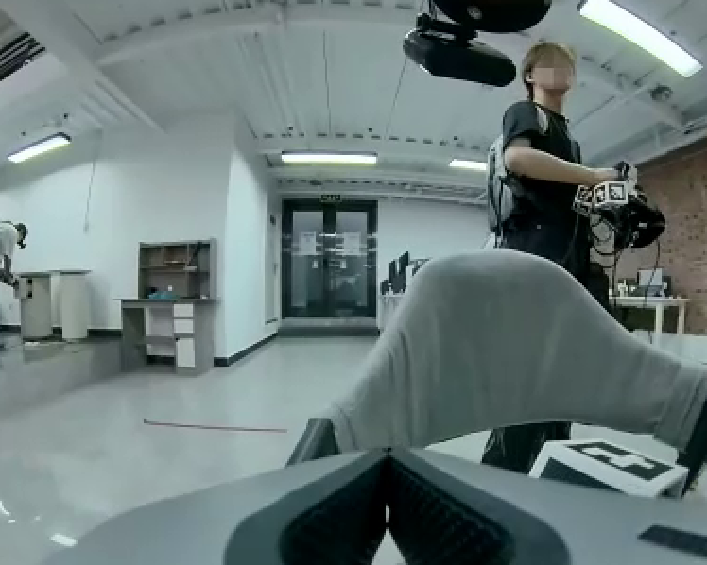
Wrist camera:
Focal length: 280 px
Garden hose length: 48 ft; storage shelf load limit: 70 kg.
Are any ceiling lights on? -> Yes, several are lit.
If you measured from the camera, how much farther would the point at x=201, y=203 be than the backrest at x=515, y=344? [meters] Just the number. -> 2.45
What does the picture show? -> A wide-angle view of a white-walled room with a grey chair back close to the camera, a person in dark clothes standing behind it, and desks and a glass double door farther back.
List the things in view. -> There's a grey chair back, a person holding some equipment, a desk with drawers and a hutch, a dark-framed double door, ceiling lights, a brick wall and dark gripper jaws.
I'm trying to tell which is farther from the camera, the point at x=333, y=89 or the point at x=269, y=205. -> point at x=269, y=205
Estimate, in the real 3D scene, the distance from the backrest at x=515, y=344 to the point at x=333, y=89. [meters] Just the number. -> 3.18
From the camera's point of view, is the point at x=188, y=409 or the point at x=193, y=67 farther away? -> point at x=193, y=67
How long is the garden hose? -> The garden hose is 48 ft long.
